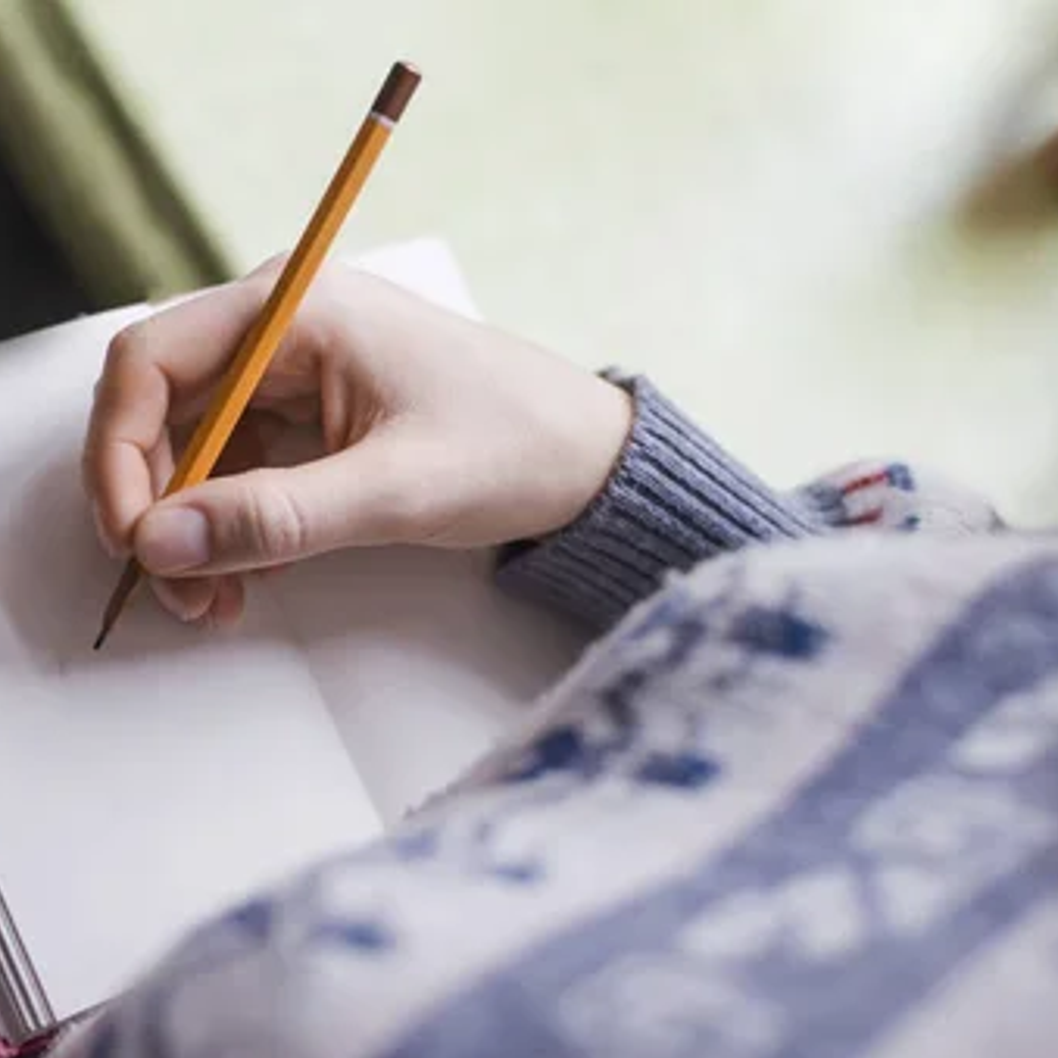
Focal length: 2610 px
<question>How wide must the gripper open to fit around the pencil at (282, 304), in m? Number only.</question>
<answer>0.007</answer>
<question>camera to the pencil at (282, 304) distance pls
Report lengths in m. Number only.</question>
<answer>0.618</answer>
